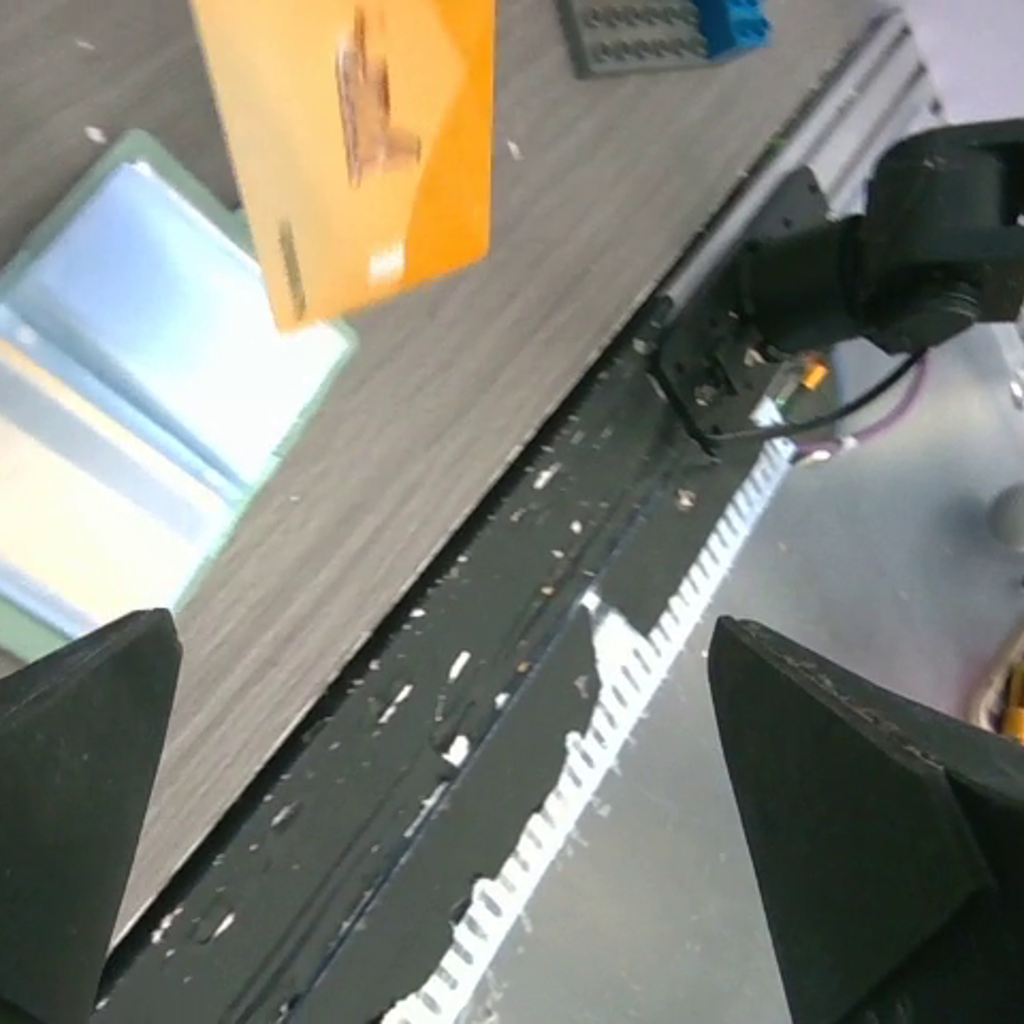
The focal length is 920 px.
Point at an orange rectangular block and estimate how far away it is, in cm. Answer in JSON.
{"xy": [353, 80], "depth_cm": 17.2}
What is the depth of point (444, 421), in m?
0.377
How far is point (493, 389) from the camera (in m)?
0.394
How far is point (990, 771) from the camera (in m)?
0.080
